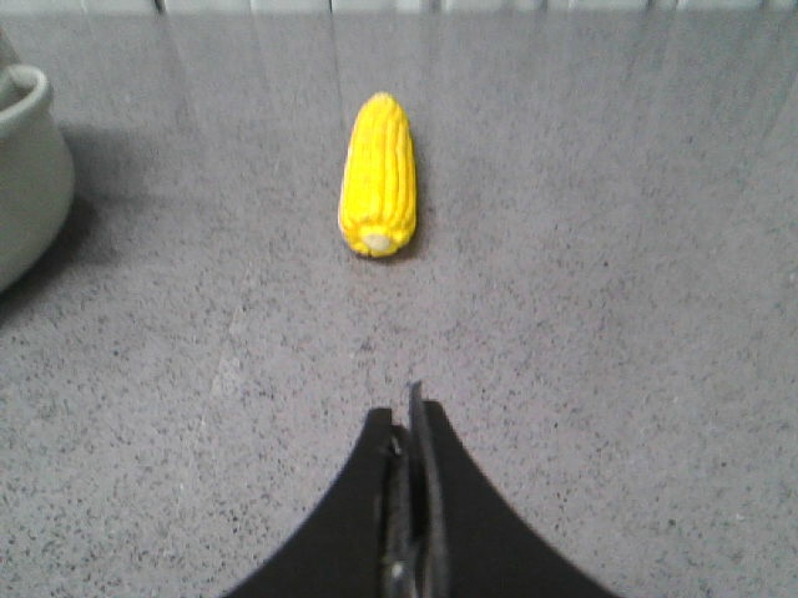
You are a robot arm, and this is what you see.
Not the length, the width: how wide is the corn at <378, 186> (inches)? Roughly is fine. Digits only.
2
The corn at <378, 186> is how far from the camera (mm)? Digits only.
398
